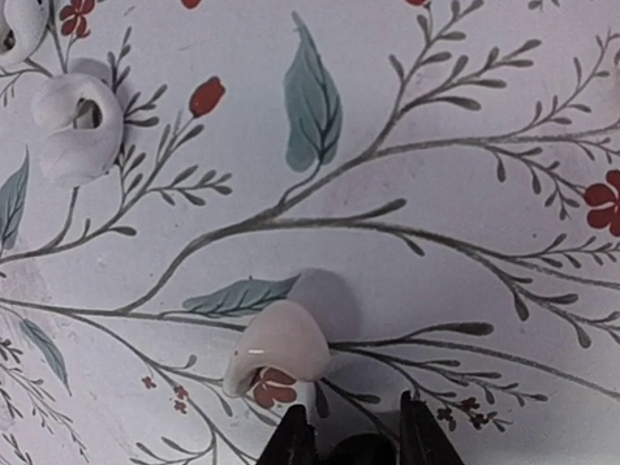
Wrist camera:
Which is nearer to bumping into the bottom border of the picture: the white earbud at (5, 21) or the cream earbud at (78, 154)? The cream earbud.
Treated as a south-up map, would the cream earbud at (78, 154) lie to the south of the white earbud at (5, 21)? No.
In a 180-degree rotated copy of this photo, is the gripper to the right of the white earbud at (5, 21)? No.
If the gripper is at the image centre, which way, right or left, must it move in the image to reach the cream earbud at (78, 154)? Left.
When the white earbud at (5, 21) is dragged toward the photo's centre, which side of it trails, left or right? Left.
